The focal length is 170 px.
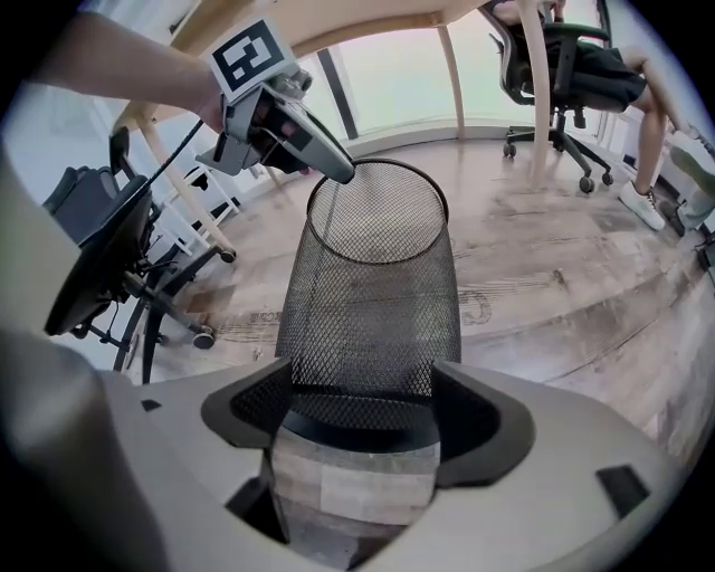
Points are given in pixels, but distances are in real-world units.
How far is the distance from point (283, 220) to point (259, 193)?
73.3 centimetres

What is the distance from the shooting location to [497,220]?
0.36 metres

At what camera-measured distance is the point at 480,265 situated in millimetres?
311

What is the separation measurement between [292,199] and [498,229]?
901 millimetres

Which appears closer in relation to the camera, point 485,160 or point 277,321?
point 277,321

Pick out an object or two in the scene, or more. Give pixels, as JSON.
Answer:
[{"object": "wastebasket", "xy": [374, 278]}]

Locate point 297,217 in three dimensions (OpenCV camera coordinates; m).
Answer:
(-0.257, -0.271, 0.658)

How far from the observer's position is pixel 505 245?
1.035 ft

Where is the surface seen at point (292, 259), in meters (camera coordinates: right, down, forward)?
(-0.209, -0.070, 0.502)

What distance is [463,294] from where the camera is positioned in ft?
0.96

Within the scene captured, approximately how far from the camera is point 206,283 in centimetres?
63.0

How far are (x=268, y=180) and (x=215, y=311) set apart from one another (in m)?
1.02

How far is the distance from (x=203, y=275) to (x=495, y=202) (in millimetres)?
1255

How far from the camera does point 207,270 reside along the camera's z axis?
0.70m

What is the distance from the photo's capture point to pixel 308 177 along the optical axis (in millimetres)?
963

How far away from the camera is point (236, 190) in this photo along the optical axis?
3.541ft

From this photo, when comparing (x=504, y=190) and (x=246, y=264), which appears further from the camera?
(x=246, y=264)

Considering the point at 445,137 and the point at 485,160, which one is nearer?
the point at 485,160
